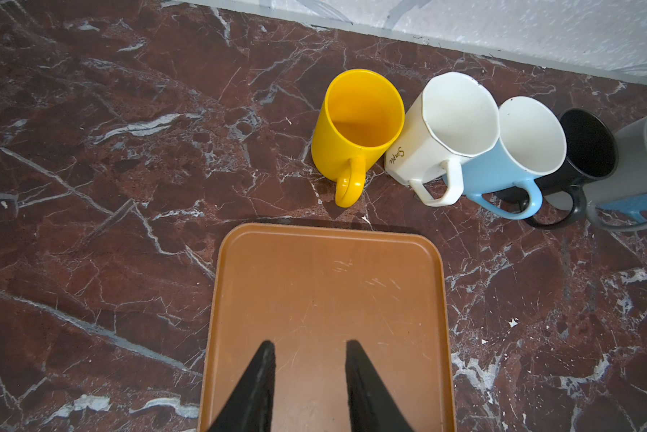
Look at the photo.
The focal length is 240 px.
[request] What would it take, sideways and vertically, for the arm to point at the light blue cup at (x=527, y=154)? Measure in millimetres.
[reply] Move 252 millimeters to the right and 22 millimeters up to align with the light blue cup at (x=527, y=154).
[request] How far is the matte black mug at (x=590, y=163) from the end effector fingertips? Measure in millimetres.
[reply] Close to 406 millimeters.
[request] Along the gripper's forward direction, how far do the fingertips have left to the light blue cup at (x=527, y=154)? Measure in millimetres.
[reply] That'd be 214 millimeters.
